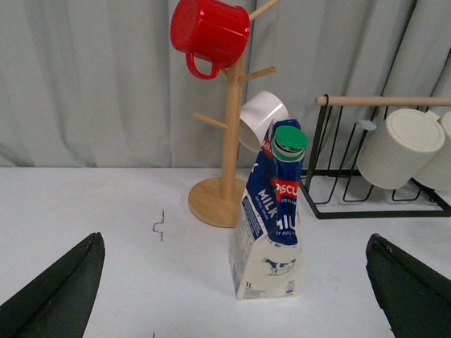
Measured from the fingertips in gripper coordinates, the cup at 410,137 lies 26 cm right, 10 cm down and 30 cm forward.
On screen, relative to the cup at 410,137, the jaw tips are lower.
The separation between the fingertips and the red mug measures 30 cm.
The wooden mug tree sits 43 cm from the gripper's fingertips.
